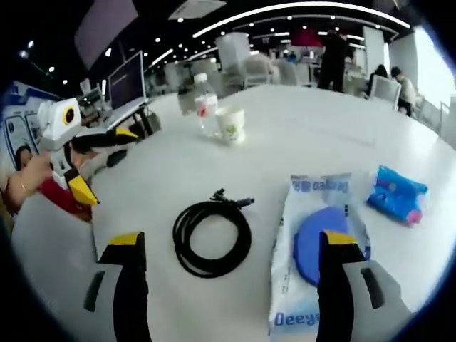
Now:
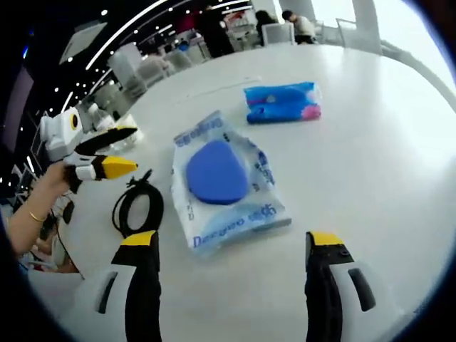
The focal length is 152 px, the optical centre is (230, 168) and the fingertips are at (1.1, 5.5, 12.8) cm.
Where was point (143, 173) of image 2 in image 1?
[240, 197]
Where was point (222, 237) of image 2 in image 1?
[309, 327]
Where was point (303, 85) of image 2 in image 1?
[420, 187]
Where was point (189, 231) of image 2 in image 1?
[276, 305]
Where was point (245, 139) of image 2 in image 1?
[363, 225]
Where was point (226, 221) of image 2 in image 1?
[316, 310]
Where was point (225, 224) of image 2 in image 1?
[314, 311]
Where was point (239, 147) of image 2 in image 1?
[353, 228]
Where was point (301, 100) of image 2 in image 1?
[412, 200]
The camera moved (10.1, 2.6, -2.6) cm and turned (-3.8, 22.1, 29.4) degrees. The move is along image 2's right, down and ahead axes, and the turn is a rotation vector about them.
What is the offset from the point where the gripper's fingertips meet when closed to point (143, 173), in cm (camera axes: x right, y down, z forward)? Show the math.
Match in image 1: (240, 197)
Lens distortion: too large to triangulate
Depth ≈ 26.4 cm
Right of the camera ≈ -17.3 cm
Down from the camera ≈ 1.0 cm
From the fingertips = (right, down, depth) - fingertips = (-17.3, 1.0, 26.4) - (1.1, 5.5, 12.8) = (-18.4, -4.5, 13.6) cm
Between the fingers? no
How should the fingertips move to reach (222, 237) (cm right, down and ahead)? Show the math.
Match in image 1: (309, 327)
Lens distortion: too large to triangulate
Depth ≈ 12.3 cm
Right of the camera ≈ -0.7 cm
Down from the camera ≈ 6.1 cm
From the fingertips = (right, down, depth) - fingertips = (-0.7, 6.1, 12.3) - (1.1, 5.5, 12.8) = (-1.8, 0.6, -0.5) cm
Between the fingers? yes
